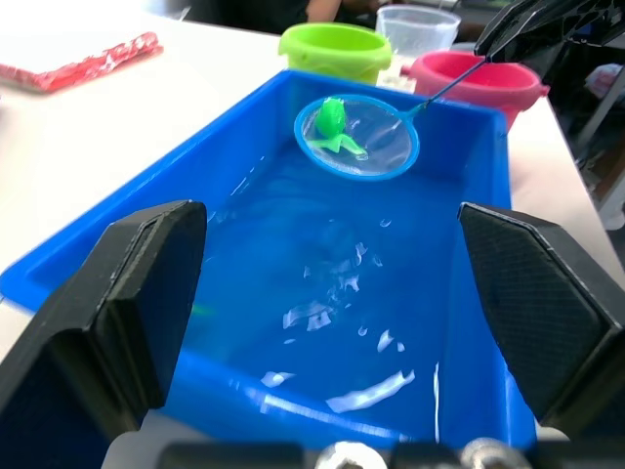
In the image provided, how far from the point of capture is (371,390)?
0.615 feet

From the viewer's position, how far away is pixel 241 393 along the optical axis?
0.121m

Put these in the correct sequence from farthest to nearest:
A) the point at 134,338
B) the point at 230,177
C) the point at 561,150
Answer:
the point at 561,150 > the point at 230,177 > the point at 134,338

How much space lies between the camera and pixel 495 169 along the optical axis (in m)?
0.238

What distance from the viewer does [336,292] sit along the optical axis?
0.234 m

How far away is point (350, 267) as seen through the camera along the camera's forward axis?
250 millimetres

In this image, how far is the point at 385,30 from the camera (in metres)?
0.464

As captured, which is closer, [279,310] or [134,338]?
[134,338]

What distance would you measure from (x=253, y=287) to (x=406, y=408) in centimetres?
10.9

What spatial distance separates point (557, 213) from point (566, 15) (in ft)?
0.554

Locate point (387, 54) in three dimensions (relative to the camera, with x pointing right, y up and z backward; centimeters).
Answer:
(7.3, 17.3, -37.0)

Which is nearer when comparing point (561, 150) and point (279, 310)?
point (279, 310)

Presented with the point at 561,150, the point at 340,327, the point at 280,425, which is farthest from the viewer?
the point at 561,150

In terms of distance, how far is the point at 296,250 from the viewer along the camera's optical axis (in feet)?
0.852

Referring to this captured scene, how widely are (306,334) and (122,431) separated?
0.150 m

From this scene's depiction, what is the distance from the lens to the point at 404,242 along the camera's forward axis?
271 mm

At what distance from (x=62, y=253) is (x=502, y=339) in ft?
0.541

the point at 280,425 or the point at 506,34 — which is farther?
the point at 506,34

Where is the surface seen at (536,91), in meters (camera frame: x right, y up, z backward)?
(0.174, 0.109, -0.293)

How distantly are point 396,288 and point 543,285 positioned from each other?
0.576ft

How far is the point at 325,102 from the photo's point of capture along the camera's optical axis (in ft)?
0.979

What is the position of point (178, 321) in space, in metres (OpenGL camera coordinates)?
(-0.026, -0.018, -0.075)
